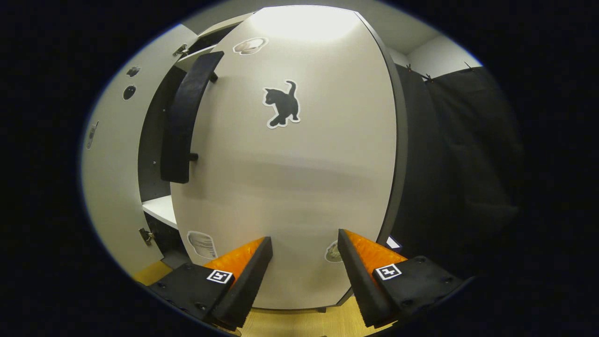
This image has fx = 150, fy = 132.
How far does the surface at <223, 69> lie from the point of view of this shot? 11.1 cm
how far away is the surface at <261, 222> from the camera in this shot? 13.6 cm
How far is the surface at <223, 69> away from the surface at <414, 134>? 82.8 cm
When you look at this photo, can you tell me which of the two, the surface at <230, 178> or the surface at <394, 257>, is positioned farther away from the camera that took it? the surface at <230, 178>
